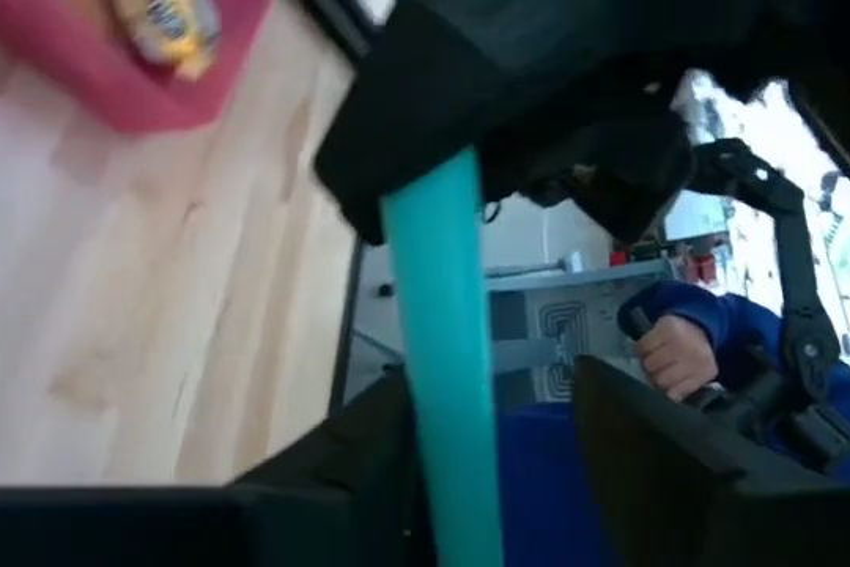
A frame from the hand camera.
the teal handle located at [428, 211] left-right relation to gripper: Left.
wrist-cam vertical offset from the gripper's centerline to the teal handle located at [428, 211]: Up: 0.04 m.
